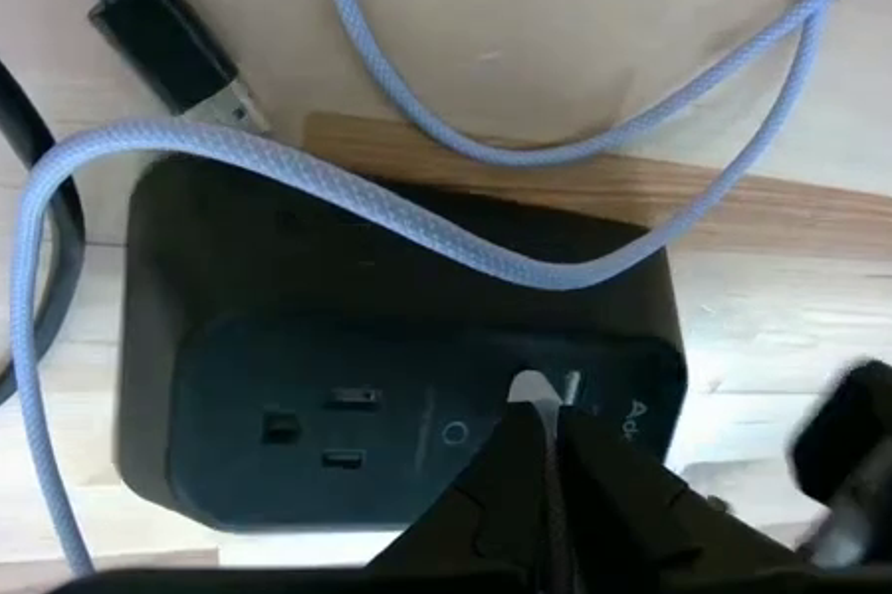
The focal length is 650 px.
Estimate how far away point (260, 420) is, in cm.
11.9
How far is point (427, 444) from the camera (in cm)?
13.1
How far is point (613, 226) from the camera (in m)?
0.168
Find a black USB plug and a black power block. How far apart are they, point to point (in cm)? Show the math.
Black USB plug: at (147, 20), depth ≈ 11.3 cm
Black power block: at (328, 349), depth ≈ 11.7 cm
Gap in the image plane ≈ 6.6 cm
Depth gap = 11.7 - 11.3 = 0.4 cm
Straight-line distance = sqrt(gap in the image plane^2 + depth gap^2) = sqrt(6.6^2 + 0.4^2) = 6.6 cm
